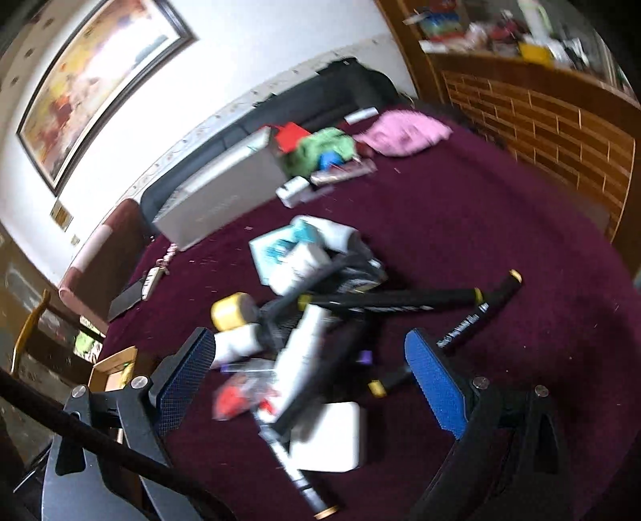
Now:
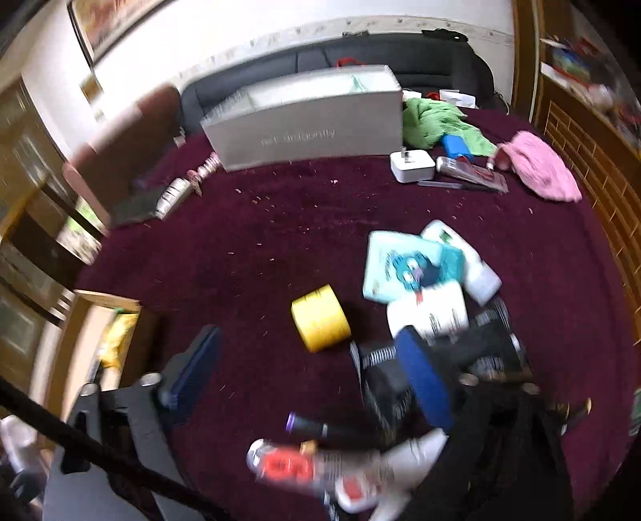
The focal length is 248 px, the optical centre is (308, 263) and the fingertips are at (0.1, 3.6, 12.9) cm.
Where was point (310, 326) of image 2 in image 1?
[223, 317]
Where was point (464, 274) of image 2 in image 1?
[322, 238]
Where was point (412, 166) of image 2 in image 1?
[292, 192]
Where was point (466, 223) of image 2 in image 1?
[336, 208]
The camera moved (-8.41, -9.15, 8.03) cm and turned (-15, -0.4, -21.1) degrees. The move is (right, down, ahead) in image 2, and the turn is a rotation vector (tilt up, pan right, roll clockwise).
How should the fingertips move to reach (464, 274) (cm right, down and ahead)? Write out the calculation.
In image 1: (322, 238)
Lens distortion: too large to triangulate
Estimated depth: about 16.5 cm
Right of the camera: about 12.2 cm
Down from the camera: about 0.8 cm
From the fingertips = (right, down, depth) - fingertips = (12.2, 0.8, 16.5) - (0.1, 3.6, 12.9) = (12.1, -2.8, 3.6) cm
Between the fingers? no
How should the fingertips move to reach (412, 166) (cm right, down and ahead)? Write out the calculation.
In image 1: (292, 192)
Lens distortion: too large to triangulate
Estimated depth: about 25.2 cm
Right of the camera: about 12.1 cm
Down from the camera: about -11.2 cm
From the fingertips = (right, down, depth) - fingertips = (12.1, -11.2, 25.2) - (0.1, 3.6, 12.9) = (12.0, -14.8, 12.3) cm
Between the fingers? no
